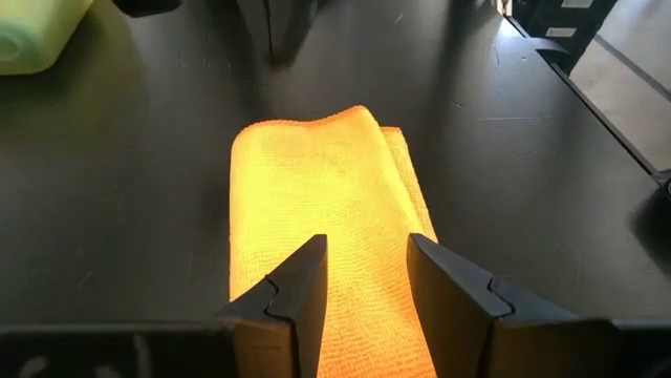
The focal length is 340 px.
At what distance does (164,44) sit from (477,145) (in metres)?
0.298

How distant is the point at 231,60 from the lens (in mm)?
307

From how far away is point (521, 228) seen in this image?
19.6 centimetres

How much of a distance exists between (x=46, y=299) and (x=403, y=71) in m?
0.290

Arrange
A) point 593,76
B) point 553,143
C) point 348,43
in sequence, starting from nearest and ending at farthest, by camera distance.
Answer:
point 553,143 < point 348,43 < point 593,76

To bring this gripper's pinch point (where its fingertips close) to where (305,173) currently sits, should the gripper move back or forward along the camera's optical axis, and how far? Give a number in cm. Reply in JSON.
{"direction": "forward", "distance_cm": 7.0}

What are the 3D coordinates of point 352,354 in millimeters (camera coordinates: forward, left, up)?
(123, -5, -59)

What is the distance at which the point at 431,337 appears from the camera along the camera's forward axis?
0.286 feet

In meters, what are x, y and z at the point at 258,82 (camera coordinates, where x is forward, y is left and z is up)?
(0.286, 0.067, 0.093)

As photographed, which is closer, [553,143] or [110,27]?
[553,143]

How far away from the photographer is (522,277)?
176 millimetres

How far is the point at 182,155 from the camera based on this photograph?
22.6cm

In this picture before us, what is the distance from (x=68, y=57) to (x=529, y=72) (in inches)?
16.46

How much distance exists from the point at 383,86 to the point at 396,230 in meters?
0.169

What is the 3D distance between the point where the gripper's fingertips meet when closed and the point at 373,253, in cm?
4.1

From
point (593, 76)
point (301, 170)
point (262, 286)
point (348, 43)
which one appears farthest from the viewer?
point (593, 76)

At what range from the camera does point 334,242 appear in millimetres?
154

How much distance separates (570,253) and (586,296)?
0.99 inches

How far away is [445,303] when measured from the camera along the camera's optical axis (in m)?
0.078

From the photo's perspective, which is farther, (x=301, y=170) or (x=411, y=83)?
(x=411, y=83)

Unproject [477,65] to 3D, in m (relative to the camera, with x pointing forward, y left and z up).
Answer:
(0.314, -0.129, 0.118)

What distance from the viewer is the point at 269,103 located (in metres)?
0.266

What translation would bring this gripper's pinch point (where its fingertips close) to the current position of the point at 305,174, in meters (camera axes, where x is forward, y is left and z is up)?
(0.069, 0.027, 0.028)

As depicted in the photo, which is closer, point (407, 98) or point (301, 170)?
point (301, 170)

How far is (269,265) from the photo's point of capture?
14.9cm

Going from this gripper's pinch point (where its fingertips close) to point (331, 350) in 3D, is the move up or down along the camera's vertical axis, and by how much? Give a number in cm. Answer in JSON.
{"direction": "down", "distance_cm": 3.9}

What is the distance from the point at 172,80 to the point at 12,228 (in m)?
0.156
